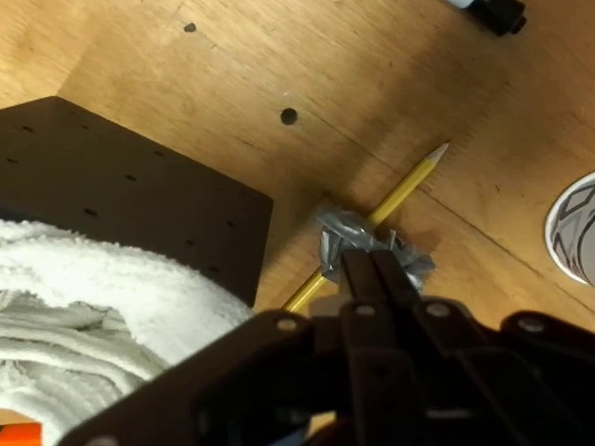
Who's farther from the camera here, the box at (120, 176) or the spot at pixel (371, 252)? The box at (120, 176).
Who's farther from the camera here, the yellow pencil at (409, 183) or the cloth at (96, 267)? The yellow pencil.
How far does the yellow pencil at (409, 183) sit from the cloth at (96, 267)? ~18.5 centimetres.
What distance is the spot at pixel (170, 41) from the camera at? ~29.3 centimetres.
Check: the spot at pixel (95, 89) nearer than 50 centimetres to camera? Yes.
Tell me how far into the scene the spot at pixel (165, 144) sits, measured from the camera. ~31.2 centimetres.
